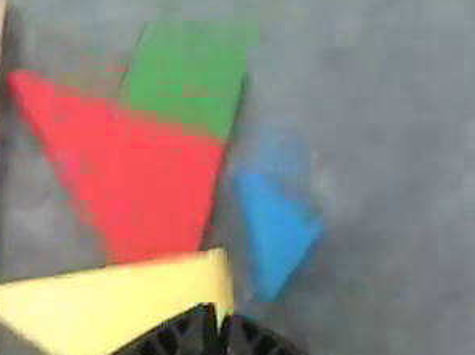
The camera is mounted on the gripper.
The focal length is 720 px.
- Measure the width of the green square @ (187, 74) from the image. Answer in a sentence.
- I'd say 4.0 centimetres.
- Work out how far the yellow triangle @ (107, 304) is from the camera's viewpoint. Answer in a sentence.
- Its depth is about 20.5 centimetres.
- Depth estimate for the small light blue triangle @ (274, 224), please. Tell me briefly.
- Approximately 23.0 centimetres.
- What's the camera's distance to the red triangle @ (133, 170)? Answer in a sentence.
- I'd estimate 22.2 centimetres.
